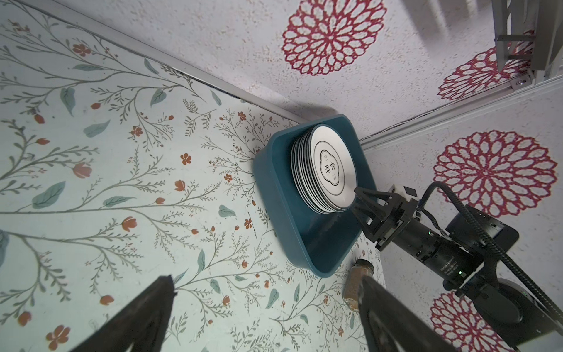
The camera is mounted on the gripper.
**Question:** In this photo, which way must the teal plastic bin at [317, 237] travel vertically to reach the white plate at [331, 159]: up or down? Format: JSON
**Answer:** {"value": "up"}

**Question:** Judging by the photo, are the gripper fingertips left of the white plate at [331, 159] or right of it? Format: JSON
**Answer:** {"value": "left"}

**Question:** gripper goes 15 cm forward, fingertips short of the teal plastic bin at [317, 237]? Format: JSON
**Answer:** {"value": true}

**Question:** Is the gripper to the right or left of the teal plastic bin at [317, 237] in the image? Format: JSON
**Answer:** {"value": "left"}

